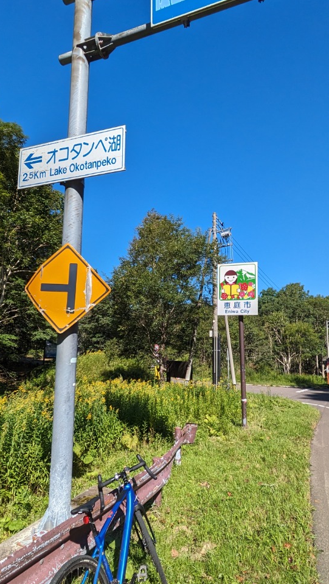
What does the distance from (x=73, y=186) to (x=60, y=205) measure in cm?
1333

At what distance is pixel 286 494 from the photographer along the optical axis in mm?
4520

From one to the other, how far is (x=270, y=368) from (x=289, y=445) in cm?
4028

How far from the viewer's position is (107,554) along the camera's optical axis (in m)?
3.19

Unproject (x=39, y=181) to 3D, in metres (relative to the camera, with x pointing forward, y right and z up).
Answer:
(3.33, -1.16, 1.02)

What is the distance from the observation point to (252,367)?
4188 centimetres

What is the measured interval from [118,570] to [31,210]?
12624 millimetres

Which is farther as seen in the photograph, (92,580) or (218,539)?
(218,539)

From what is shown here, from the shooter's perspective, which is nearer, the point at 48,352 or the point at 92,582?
the point at 92,582

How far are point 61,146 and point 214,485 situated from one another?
4.54 metres

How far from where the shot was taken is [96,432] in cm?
618

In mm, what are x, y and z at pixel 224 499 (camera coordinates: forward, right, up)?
(4267, 738, -2569)

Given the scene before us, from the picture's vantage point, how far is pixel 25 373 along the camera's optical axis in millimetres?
20861

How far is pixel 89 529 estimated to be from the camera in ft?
8.11

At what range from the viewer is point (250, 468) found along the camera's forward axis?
18.1 ft

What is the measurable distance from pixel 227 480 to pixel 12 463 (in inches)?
113

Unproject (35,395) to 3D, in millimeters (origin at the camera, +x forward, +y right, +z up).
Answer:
(7979, -2918, -2374)

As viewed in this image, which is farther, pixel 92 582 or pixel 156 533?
pixel 156 533

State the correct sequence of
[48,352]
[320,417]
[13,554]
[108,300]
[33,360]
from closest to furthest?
[13,554], [320,417], [108,300], [33,360], [48,352]

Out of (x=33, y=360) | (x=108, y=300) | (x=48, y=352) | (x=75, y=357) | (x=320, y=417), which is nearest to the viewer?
(x=75, y=357)

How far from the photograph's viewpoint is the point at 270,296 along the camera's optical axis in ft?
241

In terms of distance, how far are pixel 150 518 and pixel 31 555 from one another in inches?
83.8

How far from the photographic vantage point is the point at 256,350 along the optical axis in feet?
161
